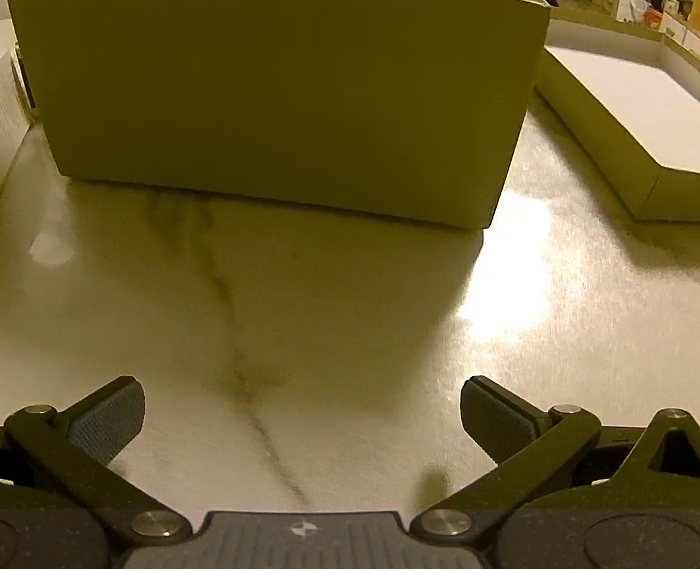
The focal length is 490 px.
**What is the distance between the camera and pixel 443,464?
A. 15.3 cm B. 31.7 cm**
A. 15.3 cm

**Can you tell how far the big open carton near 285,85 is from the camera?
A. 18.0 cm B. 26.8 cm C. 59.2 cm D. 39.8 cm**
A. 18.0 cm

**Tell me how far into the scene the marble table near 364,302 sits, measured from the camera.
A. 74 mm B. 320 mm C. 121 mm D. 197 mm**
D. 197 mm

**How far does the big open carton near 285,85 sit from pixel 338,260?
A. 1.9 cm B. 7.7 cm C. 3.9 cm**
B. 7.7 cm

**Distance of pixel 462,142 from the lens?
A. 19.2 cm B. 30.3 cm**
A. 19.2 cm

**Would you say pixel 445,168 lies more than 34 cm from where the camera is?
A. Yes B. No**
B. No

